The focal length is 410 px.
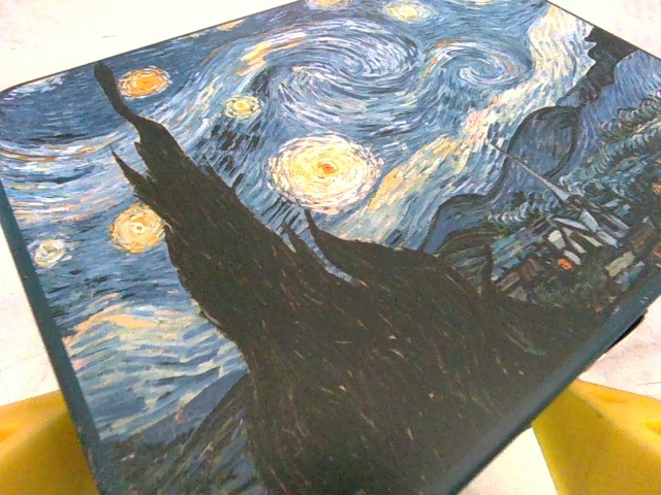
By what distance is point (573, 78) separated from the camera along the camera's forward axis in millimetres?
113

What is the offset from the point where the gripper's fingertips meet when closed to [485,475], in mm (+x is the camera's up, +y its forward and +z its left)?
(-35, 31, -49)

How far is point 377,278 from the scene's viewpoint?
7.4cm

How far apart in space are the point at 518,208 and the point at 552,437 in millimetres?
50

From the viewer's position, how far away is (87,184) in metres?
0.085

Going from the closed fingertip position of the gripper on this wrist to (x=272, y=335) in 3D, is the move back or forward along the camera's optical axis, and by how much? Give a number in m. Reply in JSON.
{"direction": "back", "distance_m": 0.025}

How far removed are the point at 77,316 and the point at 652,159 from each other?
127 mm

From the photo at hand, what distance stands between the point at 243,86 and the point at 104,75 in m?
0.037

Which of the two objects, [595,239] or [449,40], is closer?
[595,239]

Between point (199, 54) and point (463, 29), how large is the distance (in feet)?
0.263

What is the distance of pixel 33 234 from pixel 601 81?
0.477 ft

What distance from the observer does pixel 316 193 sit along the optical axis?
85 millimetres

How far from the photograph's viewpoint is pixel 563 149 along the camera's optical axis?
96 mm

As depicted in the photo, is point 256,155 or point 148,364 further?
point 256,155

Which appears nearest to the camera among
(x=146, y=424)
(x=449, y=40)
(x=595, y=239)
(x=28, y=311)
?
(x=146, y=424)

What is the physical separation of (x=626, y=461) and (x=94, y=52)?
301 mm

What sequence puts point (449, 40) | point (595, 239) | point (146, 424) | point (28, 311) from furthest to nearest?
point (28, 311) → point (449, 40) → point (595, 239) → point (146, 424)

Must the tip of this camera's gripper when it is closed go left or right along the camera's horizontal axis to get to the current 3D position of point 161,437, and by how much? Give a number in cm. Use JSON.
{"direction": "left", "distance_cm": 2.4}

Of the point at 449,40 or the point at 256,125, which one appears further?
the point at 449,40

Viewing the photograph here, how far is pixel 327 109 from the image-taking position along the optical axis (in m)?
0.100

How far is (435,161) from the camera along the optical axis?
0.092 metres

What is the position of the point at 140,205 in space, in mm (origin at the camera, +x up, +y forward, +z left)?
(9, 82, 37)

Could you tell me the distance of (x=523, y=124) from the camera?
3.95 inches

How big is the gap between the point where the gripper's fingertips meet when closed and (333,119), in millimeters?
67

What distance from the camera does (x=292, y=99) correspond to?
0.102 meters

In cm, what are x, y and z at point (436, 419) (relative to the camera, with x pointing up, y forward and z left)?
(-2.6, 6.1, -1.7)

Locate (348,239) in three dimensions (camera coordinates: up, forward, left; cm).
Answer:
(0.2, 7.9, -0.5)
